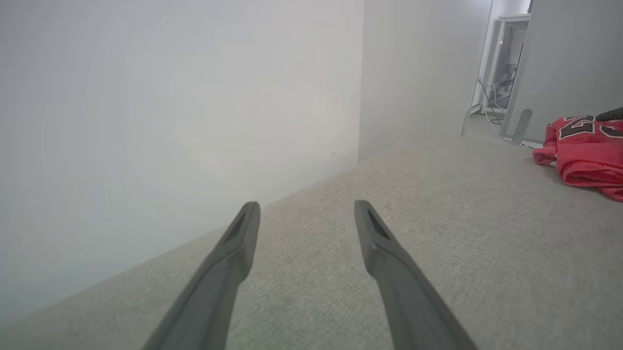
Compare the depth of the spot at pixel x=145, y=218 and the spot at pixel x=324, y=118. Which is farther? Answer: The spot at pixel x=324, y=118
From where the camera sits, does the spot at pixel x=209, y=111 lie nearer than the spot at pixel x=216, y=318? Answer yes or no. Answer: No
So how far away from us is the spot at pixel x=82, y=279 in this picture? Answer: 29.6 cm
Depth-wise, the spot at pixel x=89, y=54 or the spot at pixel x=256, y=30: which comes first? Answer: The spot at pixel x=89, y=54
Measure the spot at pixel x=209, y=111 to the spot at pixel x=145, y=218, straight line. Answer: 17.8 cm
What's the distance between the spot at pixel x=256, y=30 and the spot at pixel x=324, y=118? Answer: 21.5 cm
